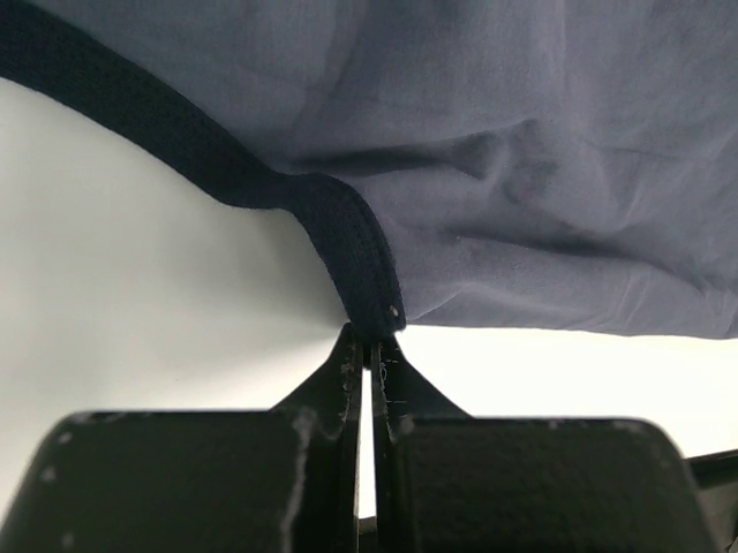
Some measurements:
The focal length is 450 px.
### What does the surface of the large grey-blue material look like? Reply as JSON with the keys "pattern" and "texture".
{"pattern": "plain", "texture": "soft and wrinkled"}

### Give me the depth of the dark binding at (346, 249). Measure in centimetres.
13.3 cm.

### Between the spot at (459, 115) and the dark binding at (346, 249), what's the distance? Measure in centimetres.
5.6 cm.

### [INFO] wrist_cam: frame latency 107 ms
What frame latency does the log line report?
107 ms

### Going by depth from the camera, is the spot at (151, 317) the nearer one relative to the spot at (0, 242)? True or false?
False.

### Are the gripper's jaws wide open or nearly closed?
Nearly closed

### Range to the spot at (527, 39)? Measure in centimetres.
13.9 cm.

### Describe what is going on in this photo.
A gripper with two dark jaws reaches in from the bottom, with its tips at the corner of a piece of grey-blue fabric. The fabric has a darker band along one edge and lies on a plain white surface. A dark object is partly visible at the lower right.

